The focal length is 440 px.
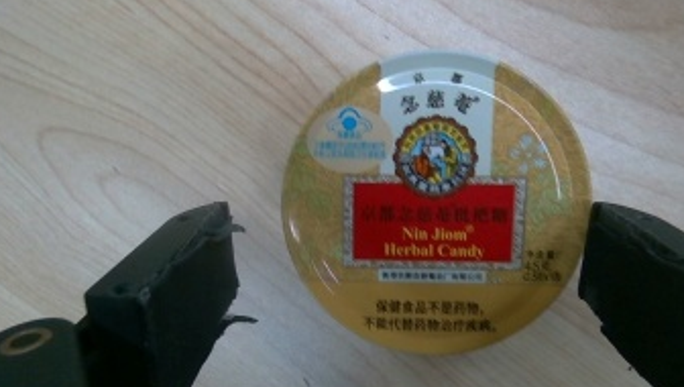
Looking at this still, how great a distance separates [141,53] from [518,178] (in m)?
0.103

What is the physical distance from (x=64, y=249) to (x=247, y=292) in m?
0.055

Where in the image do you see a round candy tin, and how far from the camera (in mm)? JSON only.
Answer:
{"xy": [436, 202], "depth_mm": 96}

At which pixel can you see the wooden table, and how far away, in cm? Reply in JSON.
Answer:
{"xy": [94, 80], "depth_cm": 12.6}

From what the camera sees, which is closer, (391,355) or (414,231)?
(414,231)

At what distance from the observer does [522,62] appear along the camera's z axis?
0.369 feet

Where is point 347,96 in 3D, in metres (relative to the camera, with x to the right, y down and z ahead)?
(0.001, -0.021, 0.095)

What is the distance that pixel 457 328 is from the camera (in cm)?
9.9

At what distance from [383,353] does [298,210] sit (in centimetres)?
5.4

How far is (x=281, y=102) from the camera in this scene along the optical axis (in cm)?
12.1

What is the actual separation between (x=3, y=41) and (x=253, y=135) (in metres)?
0.073

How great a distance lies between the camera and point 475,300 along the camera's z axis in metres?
0.097

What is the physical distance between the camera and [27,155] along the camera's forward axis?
0.131 metres

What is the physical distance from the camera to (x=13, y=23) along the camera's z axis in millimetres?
126

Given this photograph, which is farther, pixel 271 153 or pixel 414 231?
pixel 271 153

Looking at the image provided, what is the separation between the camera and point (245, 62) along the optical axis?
12.1 centimetres

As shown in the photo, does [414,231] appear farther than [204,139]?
No

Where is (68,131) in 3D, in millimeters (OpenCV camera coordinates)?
(-76, -17, 129)

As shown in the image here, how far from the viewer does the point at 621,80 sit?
4.34 inches
